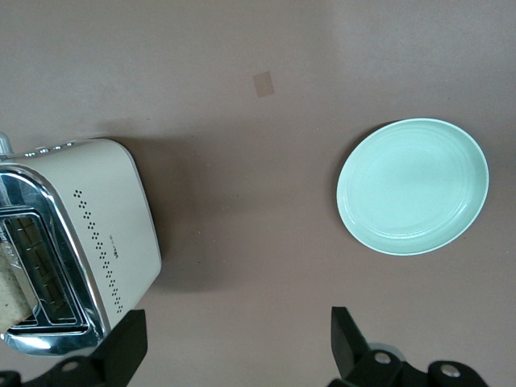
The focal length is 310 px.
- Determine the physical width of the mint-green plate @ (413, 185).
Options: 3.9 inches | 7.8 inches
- 7.8 inches
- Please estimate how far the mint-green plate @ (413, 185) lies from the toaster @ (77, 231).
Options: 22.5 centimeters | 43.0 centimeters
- 43.0 centimeters
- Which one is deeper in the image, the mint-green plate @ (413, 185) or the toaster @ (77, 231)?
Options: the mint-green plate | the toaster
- the mint-green plate
